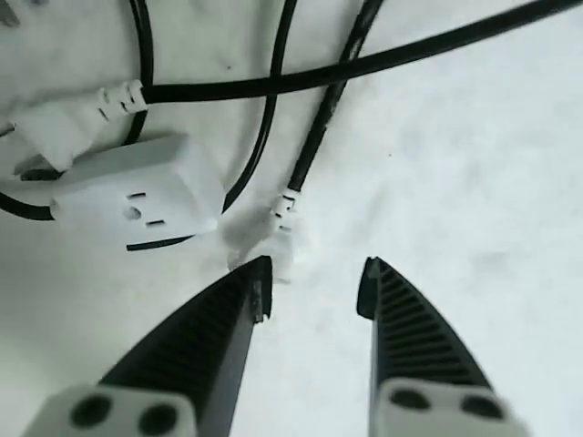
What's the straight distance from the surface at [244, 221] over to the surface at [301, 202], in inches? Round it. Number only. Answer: 1
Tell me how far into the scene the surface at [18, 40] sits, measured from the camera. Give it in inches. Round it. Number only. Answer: 5
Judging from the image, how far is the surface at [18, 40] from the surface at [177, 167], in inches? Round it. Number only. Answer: 3
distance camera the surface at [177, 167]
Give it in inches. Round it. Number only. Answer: 5
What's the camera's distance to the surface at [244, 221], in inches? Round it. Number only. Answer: 6
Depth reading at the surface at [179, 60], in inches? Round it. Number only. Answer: 5
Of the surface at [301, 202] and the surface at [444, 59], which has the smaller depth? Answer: surface at [444, 59]
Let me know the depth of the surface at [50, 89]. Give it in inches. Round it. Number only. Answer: 5
